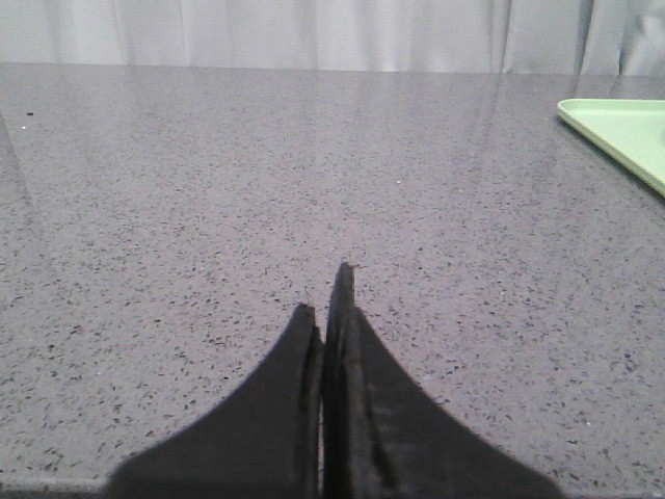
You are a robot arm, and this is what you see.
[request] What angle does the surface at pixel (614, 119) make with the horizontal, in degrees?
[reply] 1
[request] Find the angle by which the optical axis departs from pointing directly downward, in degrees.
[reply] 59
